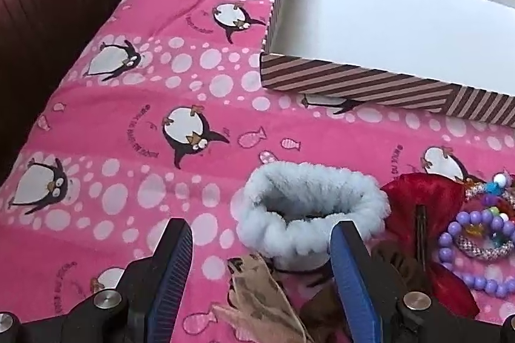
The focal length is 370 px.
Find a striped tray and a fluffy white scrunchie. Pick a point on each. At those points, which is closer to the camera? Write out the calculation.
Striped tray: at (282, 72), depth ~ 27.6 cm
Fluffy white scrunchie: at (292, 209), depth ~ 20.2 cm
Compare the depths: 20.2 < 27.6
Closer: fluffy white scrunchie
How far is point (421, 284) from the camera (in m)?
0.171
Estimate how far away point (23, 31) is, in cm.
37.9
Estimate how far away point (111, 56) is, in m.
0.316
